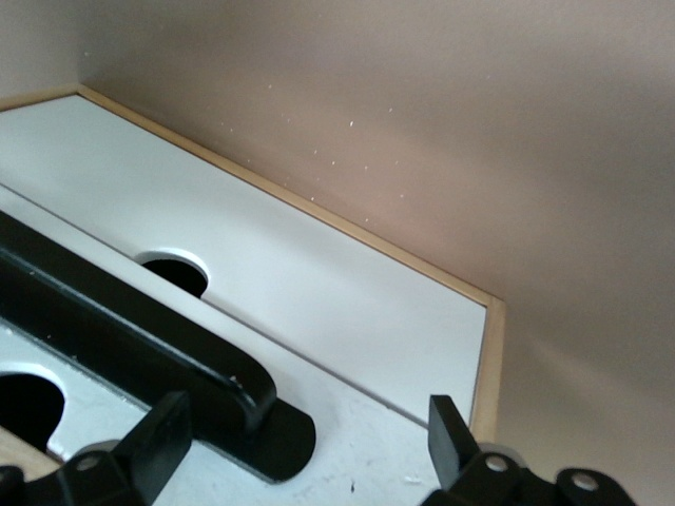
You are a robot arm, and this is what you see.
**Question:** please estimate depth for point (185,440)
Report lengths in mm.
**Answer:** It's about 145 millimetres away.

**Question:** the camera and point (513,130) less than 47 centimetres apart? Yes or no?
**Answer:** yes

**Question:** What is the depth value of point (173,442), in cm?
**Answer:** It's roughly 13.6 centimetres from the lens.

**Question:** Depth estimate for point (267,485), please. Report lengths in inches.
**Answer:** 5.6 inches from the camera.

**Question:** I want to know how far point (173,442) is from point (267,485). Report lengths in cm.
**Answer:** Roughly 3.6 centimetres.

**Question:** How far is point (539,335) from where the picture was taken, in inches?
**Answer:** Estimated at 10.5 inches.

